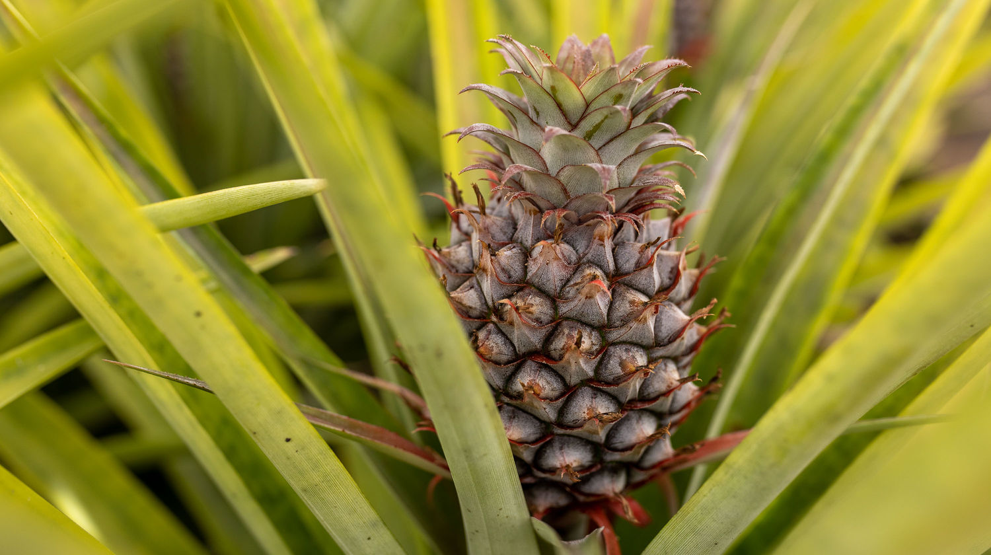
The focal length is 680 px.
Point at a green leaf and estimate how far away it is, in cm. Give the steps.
Position in the image: (337, 426)
Edge pixels: (105, 361), (444, 462)
Apparent span = √((444 - 105)² + (462 - 361)²) = 354 px
Actual span ≈ 12.6 cm
Depth = focal length × actual span / apparent span = 680 × 12.6 / 354 = 24.2 cm
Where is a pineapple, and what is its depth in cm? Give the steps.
Position in the image: (579, 273)
Edge pixels: (567, 39), (590, 503)
Apparent span = √((590 - 567)² + (503 - 39)²) = 465 px
Actual span ≈ 17.1 cm
Depth = focal length × actual span / apparent span = 680 × 17.1 / 465 = 25.0 cm
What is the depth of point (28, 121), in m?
0.144
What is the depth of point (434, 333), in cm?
16.8
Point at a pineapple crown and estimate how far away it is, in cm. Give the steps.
Position in the image: (583, 130)
Edge pixels: (462, 90), (699, 154)
Apparent span = √((699 - 462)² + (154 - 90)²) = 245 px
Actual span ≈ 9.2 cm
Depth = focal length × actual span / apparent span = 680 × 9.2 / 245 = 25.5 cm
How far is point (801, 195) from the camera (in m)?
0.324
